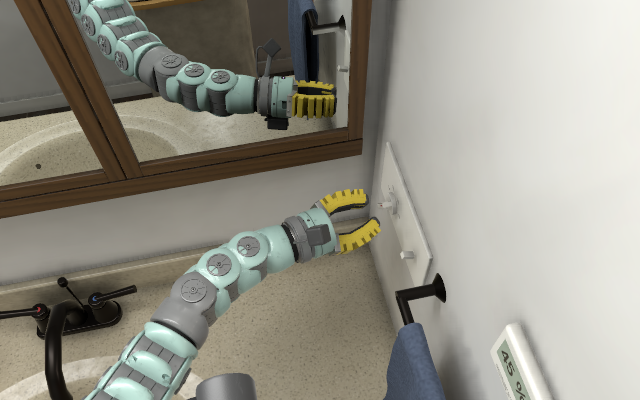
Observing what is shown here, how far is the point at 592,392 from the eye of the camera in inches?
16.51

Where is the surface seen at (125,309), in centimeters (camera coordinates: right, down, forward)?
(-38.6, 21.7, 113.0)

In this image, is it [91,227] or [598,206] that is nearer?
[598,206]

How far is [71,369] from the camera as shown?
1.067 m

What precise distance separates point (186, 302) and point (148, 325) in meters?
0.053

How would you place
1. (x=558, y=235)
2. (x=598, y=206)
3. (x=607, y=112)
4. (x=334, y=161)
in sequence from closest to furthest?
(x=607, y=112) < (x=598, y=206) < (x=558, y=235) < (x=334, y=161)

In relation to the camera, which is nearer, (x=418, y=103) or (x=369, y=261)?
(x=418, y=103)

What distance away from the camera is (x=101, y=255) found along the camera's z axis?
1.064 meters

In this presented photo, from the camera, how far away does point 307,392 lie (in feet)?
3.386

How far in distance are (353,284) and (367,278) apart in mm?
32

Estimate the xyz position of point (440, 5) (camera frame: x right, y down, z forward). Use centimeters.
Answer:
(12.1, -19.6, 57.4)

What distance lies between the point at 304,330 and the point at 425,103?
0.581m

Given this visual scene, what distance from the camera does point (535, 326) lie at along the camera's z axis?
493 mm

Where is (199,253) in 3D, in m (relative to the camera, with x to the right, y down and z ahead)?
(-0.233, 0.104, 1.103)

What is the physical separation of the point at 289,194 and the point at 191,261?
247 mm

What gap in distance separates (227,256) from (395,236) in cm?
32.1

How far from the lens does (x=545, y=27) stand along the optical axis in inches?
15.46

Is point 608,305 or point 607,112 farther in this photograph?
point 608,305

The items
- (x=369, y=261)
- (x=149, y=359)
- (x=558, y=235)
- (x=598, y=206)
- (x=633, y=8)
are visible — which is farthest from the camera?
(x=369, y=261)

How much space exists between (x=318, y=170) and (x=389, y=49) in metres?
0.278

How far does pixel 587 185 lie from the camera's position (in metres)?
0.377

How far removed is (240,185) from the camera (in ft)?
3.221

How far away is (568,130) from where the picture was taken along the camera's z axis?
0.388m
